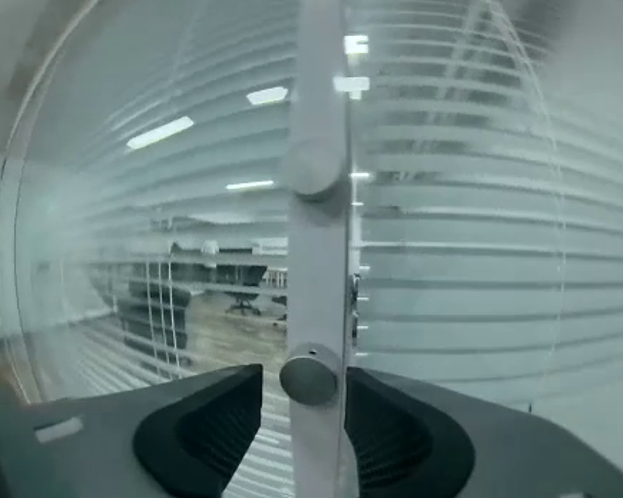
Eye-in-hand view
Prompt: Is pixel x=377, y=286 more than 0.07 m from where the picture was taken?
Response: Yep.

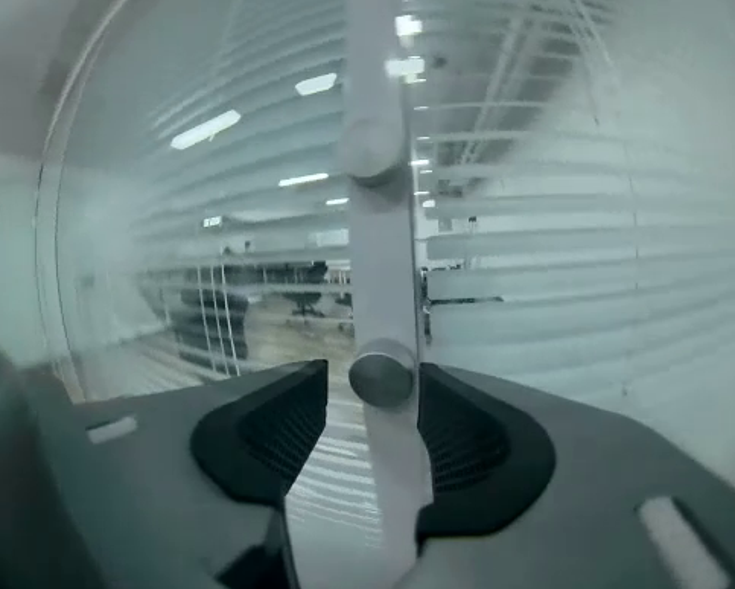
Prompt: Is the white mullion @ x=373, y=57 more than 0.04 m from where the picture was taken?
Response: Yep.

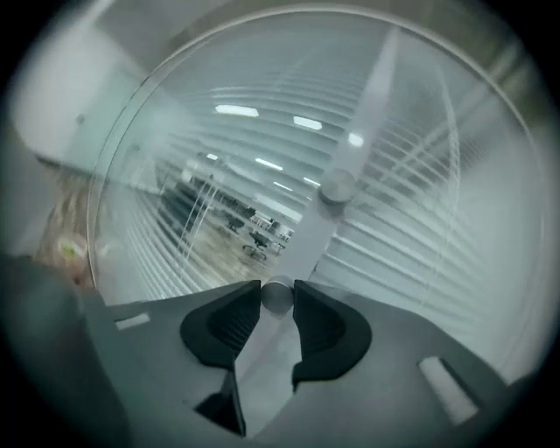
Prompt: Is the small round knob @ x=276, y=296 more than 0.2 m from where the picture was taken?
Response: Nope.

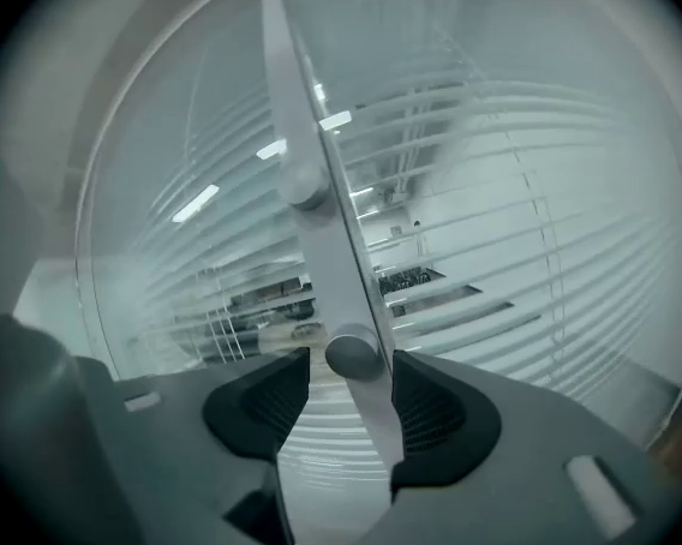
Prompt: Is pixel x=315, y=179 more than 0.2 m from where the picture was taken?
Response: Nope.

